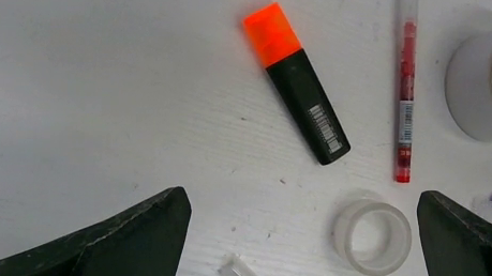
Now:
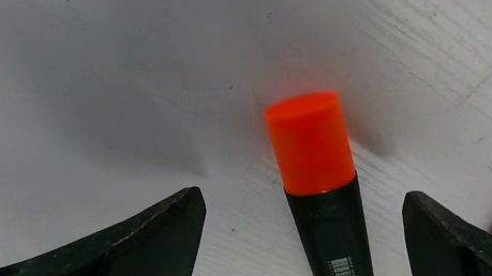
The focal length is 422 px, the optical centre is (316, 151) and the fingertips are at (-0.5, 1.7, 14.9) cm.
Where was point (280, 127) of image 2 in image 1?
[253, 27]
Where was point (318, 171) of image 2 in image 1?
[279, 44]
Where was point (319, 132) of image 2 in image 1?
[273, 23]
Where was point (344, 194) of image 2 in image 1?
[298, 56]
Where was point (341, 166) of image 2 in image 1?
[291, 39]
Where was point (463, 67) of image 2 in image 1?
out of view
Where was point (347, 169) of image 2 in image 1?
[295, 41]
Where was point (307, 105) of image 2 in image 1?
[262, 12]
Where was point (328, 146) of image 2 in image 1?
[280, 29]
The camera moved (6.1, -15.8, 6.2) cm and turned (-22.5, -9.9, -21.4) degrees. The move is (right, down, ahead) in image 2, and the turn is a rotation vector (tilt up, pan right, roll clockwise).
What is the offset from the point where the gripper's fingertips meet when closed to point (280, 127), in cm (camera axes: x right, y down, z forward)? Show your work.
Same point in image 1: (253, 27)
Lens distortion: small
Without the rotation = (253, 27) rotated by (22.5, 9.9, 21.4) degrees = (417, -189)
Shift in y = -189 - 127 = -316 px
Pixels from centre = -189 - 151 = -340 px
Depth = (focal length * move down - pixels from centre * move ahead) / shift = (422 * (-15.8) - (-340) * 6.2) / (-316) = (-6667.6 - (-2108)) / (-316) = -4559.6 / (-316) = 14.4 cm
Right of the camera = (x - centre x) * depth / focal length = (280 - 316) * 14.4 / 422 = -1.2 cm
Down from the camera = (y - centre y) * depth / focal length = (127 - 151) * 14.4 / 422 = -0.8 cm
From the fingertips = (right, down, depth) - fingertips = (-1.2, -0.8, 14.4) - (-0.5, 1.7, 14.9) = (-0.7, -2.5, -0.5) cm
Between the fingers? no
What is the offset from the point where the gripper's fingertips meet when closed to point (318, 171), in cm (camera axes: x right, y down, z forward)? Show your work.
Same point in image 1: (279, 44)
Lens distortion: small
Without the rotation = (279, 44) rotated by (22.5, 9.9, 21.4) degrees = (438, -155)
Shift in y = -155 - 171 = -326 px
Pixels from centre = -155 - 151 = -306 px
Depth = (focal length * move down - pixels from centre * move ahead) / shift = (422 * (-15.8) - (-306) * 6.2) / (-326) = (-6667.6 - (-1897.2)) / (-326) = -4770.4 / (-326) = 14.6 cm
Right of the camera = (x - centre x) * depth / focal length = (318 - 316) * 14.6 / 422 = 0.1 cm
Down from the camera = (y - centre y) * depth / focal length = (171 - 151) * 14.6 / 422 = 0.7 cm
From the fingertips = (right, down, depth) - fingertips = (0.1, 0.7, 14.6) - (-0.5, 1.7, 14.9) = (0.6, -1.0, -0.3) cm
Between the fingers? maybe
